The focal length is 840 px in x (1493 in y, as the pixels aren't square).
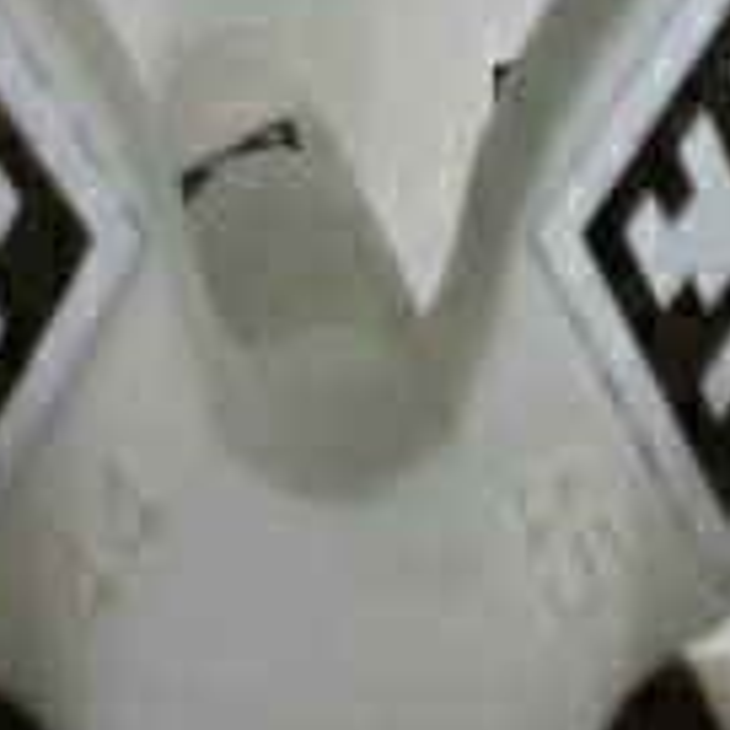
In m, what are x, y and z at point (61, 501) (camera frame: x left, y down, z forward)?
(0.024, 0.006, 0.065)

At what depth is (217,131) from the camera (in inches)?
5.68

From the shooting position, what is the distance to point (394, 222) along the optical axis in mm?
184

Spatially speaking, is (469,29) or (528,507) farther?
(469,29)

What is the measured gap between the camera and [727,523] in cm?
7.1

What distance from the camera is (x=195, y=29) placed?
6.53 inches

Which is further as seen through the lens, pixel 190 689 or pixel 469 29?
pixel 469 29

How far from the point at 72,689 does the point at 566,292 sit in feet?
0.143

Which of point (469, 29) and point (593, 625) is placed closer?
point (593, 625)

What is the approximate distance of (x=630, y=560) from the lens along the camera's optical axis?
72 millimetres

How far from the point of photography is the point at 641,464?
6.9 centimetres

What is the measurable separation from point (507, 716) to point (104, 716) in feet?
0.111

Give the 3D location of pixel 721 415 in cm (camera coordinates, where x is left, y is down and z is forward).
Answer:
(-2.7, 0.2, 6.9)

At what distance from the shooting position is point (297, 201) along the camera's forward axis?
111 mm

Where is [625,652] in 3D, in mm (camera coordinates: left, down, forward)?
(-21, 13, 74)

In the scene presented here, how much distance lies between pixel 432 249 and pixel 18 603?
13.0cm

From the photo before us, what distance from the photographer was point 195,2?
0.541 feet

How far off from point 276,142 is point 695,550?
0.077 meters

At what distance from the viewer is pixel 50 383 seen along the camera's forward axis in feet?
0.205

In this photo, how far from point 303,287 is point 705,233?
0.041 m
